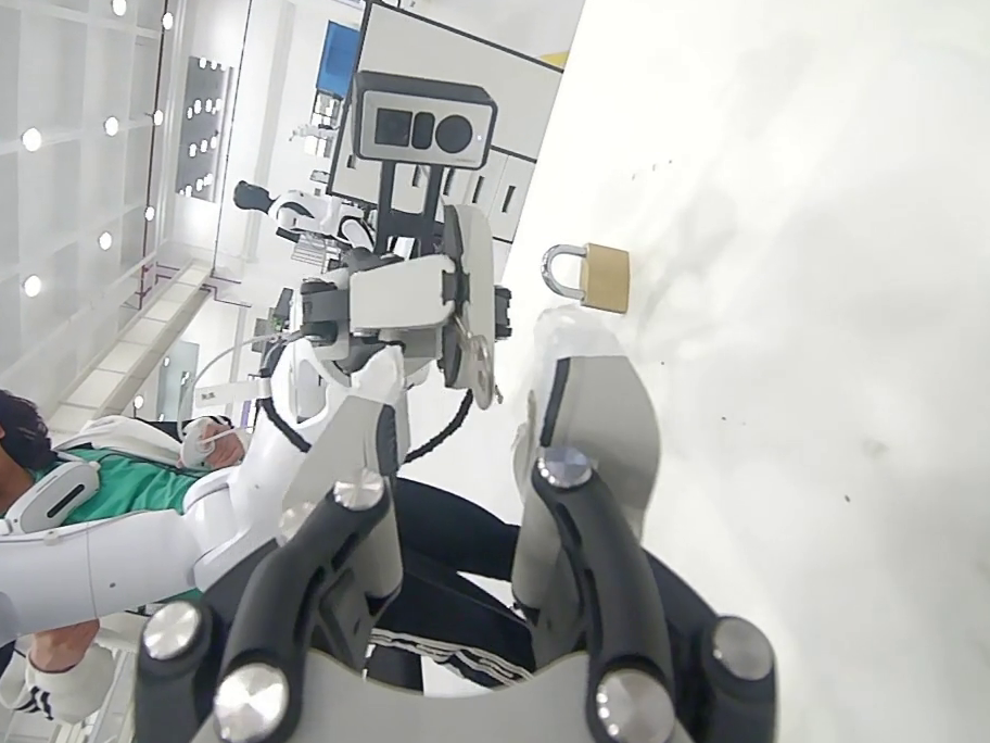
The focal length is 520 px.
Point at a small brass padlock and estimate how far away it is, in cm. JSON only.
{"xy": [601, 288], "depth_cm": 34.0}
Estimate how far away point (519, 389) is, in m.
0.50
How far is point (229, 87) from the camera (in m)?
5.92
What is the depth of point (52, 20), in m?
4.11
